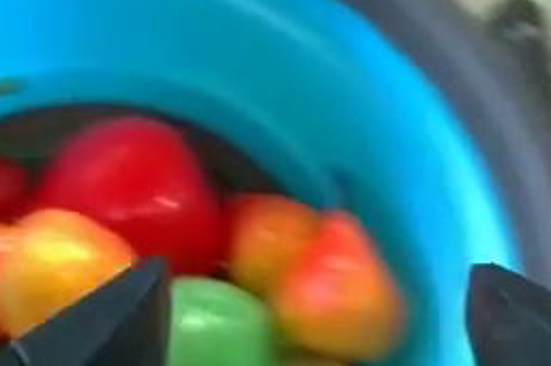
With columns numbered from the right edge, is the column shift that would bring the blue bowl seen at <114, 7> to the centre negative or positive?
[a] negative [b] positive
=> a
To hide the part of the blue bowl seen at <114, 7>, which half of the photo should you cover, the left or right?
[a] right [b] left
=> b
